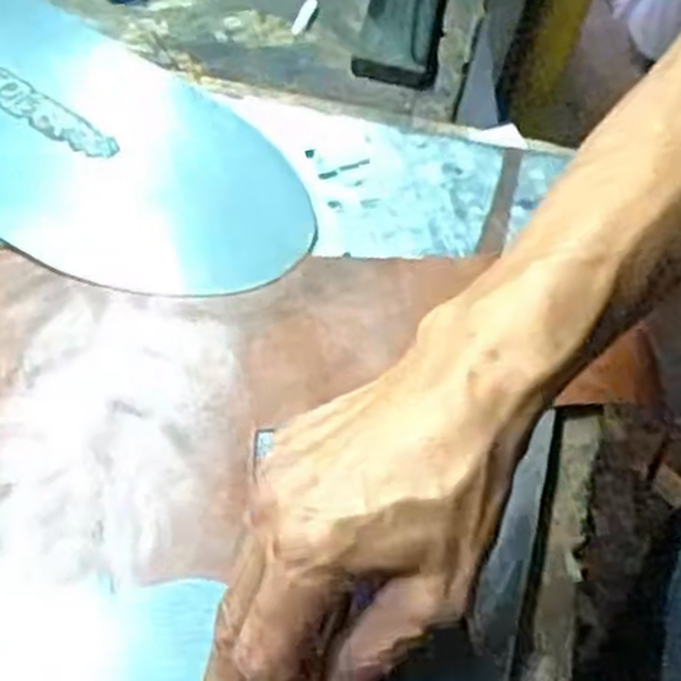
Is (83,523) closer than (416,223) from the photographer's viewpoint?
Yes

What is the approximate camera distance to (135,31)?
0.69 meters

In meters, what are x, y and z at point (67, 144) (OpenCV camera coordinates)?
(-0.159, -0.114, 0.542)

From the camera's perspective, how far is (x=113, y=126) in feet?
1.81

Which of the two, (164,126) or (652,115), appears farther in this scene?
(164,126)

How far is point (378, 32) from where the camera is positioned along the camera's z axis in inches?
27.45

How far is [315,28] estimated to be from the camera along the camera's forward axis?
697 millimetres

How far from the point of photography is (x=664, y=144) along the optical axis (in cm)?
35.3

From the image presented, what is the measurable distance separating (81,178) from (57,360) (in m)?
0.12

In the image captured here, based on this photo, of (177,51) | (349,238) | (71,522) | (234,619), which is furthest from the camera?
(177,51)

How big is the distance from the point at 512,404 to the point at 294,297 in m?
0.20

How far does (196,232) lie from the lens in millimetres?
516

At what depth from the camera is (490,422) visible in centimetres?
32.6

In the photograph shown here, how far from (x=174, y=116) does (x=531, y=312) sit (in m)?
0.31

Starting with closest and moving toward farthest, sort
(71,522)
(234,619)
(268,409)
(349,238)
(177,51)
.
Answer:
(234,619) → (71,522) → (268,409) → (349,238) → (177,51)

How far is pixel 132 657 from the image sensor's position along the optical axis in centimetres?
38.7

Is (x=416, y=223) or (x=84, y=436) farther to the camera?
(x=416, y=223)

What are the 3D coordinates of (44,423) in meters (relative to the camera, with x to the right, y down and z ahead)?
(-0.137, 0.039, 0.443)

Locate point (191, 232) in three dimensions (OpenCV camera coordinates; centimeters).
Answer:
(-8.1, -5.9, 51.7)

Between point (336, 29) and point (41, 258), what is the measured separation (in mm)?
314

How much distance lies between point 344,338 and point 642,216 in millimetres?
181

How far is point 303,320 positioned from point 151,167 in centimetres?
13.4

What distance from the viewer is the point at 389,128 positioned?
57.8 centimetres
